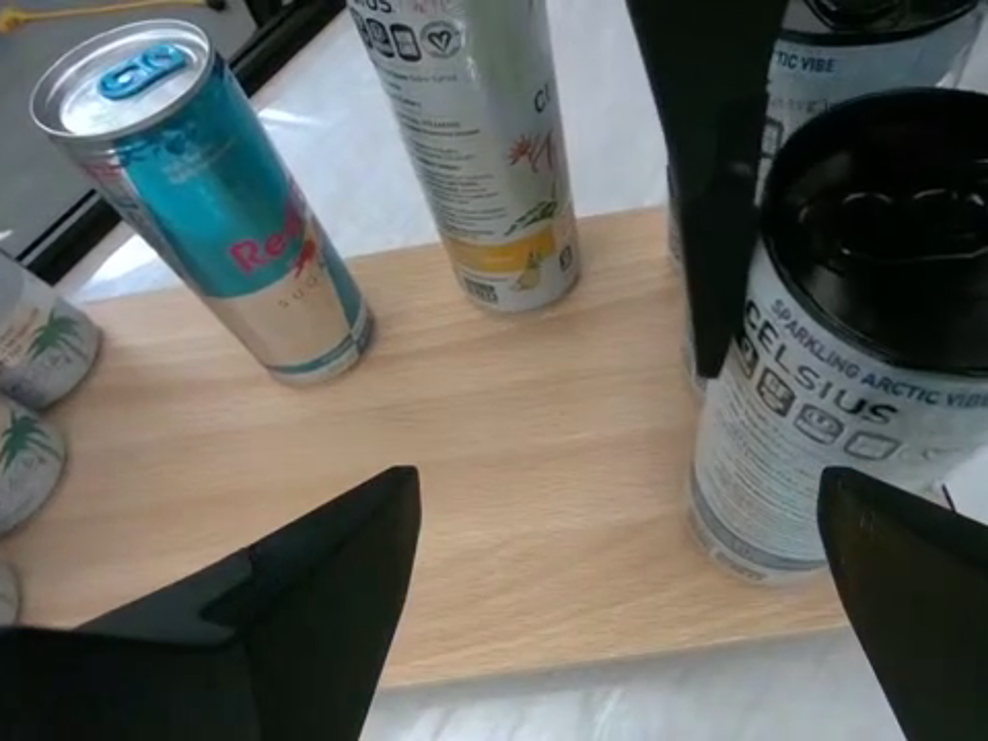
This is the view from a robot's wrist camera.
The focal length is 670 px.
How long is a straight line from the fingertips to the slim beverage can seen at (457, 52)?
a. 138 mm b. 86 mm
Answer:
a
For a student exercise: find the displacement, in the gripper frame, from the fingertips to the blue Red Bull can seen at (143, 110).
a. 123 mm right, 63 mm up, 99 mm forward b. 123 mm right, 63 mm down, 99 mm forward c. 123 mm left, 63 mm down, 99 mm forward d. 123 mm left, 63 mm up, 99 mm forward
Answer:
d
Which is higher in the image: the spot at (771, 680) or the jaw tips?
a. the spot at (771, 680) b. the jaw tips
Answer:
b
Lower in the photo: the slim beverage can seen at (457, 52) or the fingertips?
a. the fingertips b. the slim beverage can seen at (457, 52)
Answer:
a
